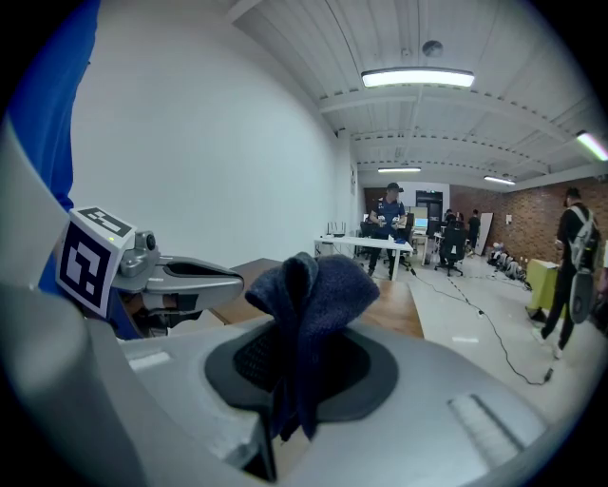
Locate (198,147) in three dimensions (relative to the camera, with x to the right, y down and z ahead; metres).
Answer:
(-0.579, -0.503, 0.574)

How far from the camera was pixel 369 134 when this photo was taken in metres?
2.412

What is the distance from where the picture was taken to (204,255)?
0.703m

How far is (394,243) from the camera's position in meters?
1.645

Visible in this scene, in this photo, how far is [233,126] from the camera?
722 mm

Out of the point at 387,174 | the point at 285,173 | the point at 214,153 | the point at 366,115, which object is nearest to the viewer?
the point at 214,153

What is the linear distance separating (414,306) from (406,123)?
3.081 metres

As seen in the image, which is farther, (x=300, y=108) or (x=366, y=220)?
(x=366, y=220)

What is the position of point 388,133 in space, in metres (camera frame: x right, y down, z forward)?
(1.667, -2.212, 2.274)

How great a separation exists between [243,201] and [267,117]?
2.514 feet

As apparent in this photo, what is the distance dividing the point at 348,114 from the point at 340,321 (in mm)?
2952

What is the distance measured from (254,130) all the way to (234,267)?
3.266 feet

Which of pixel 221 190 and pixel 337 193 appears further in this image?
pixel 337 193

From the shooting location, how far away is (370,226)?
3.264 metres

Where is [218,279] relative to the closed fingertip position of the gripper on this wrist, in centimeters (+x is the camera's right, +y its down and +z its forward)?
(-8.7, -1.3, 3.1)

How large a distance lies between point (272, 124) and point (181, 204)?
0.990 m

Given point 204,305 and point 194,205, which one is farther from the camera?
point 194,205

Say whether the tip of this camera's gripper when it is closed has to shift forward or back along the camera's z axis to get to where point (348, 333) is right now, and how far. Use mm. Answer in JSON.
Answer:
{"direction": "back", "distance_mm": 35}

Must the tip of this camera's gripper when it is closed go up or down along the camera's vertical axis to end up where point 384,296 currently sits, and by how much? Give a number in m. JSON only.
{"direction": "down", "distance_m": 0.179}

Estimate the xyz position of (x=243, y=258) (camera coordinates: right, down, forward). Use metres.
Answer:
(-0.440, 0.115, 0.952)

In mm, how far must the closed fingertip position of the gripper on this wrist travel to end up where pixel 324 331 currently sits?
41

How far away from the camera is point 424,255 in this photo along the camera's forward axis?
2.849m

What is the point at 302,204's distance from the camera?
1563mm

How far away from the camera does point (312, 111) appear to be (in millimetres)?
1540

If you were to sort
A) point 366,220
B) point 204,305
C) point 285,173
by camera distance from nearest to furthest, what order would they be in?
point 204,305 < point 285,173 < point 366,220

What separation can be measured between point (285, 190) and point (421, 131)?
119.56 inches

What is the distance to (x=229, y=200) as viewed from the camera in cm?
80.9
